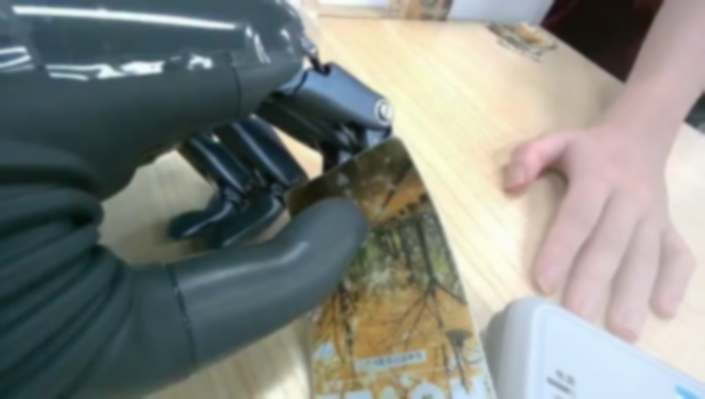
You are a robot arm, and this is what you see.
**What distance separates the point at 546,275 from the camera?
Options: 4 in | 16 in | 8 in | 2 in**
8 in

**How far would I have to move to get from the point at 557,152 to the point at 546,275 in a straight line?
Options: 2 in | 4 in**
4 in

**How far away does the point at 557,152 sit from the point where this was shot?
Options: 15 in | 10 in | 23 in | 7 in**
10 in

